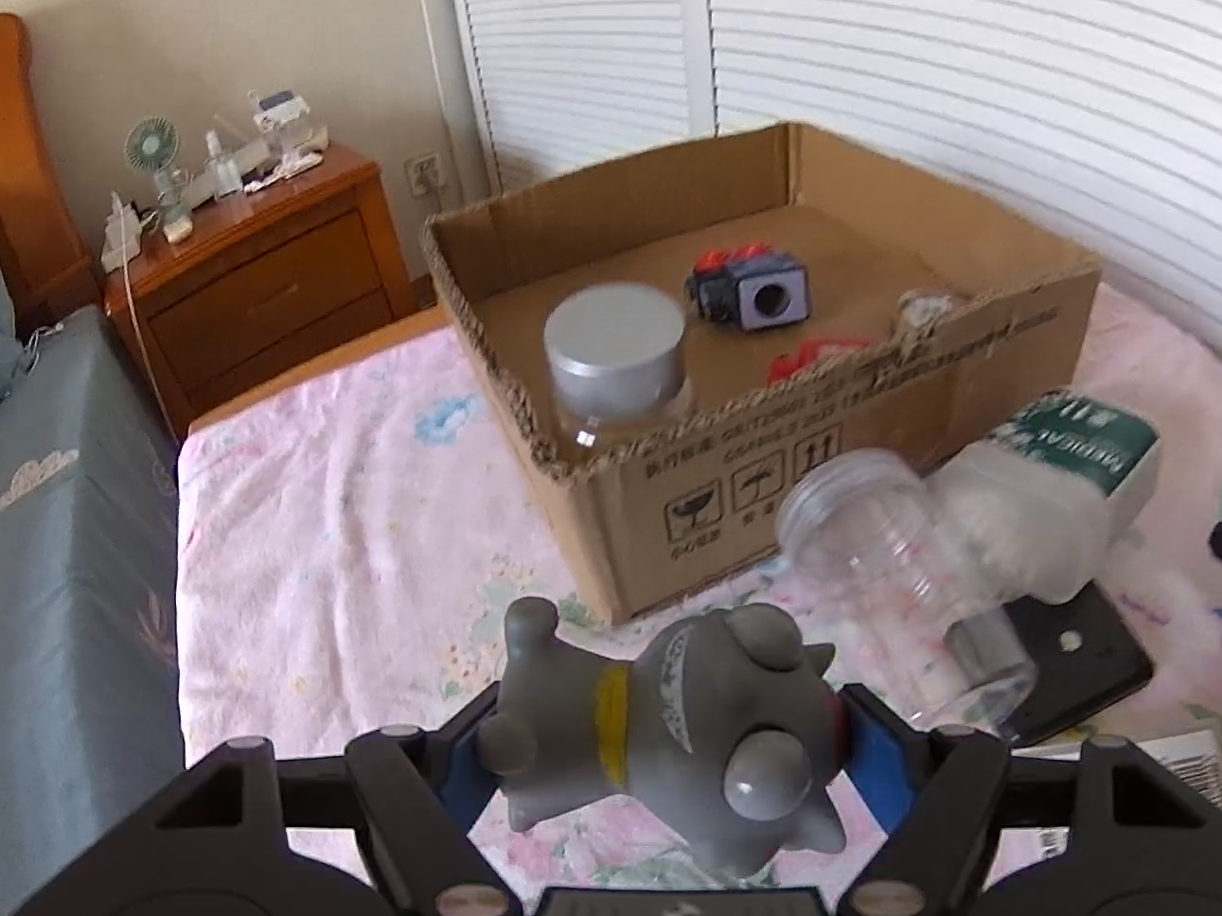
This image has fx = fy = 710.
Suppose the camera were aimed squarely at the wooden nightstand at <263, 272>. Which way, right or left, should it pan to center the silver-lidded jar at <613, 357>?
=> right
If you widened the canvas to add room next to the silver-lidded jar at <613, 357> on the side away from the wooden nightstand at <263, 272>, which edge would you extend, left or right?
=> right
